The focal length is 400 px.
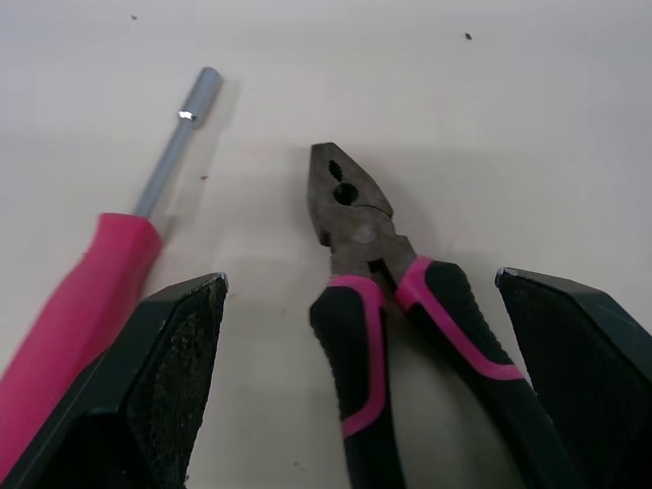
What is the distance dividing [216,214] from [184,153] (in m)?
0.036

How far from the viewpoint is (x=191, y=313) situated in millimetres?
78

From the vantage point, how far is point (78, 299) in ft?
0.388

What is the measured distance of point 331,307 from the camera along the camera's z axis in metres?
0.114

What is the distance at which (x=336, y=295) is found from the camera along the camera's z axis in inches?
4.56

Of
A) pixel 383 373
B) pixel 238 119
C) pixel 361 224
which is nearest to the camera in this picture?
pixel 383 373

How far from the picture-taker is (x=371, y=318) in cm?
11.0

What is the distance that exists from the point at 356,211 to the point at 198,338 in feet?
0.248

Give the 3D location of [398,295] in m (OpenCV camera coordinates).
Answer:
(0.021, 0.015, 0.123)

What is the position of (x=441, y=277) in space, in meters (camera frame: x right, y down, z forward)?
(0.034, 0.009, 0.121)

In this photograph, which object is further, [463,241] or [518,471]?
[463,241]

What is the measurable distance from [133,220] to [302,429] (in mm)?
90

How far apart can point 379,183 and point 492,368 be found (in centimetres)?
8.0

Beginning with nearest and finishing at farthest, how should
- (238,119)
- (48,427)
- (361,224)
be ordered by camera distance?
(48,427)
(361,224)
(238,119)

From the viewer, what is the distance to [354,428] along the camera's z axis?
9.8 cm

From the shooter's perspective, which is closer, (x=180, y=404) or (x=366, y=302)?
(x=180, y=404)

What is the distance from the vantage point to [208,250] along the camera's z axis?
14.2cm

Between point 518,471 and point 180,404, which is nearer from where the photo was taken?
point 180,404

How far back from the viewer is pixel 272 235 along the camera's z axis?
0.478ft

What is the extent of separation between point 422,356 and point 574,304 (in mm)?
58

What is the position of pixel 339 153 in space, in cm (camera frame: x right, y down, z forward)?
(0.4, -3.7, 15.5)

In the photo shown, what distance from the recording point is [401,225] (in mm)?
148
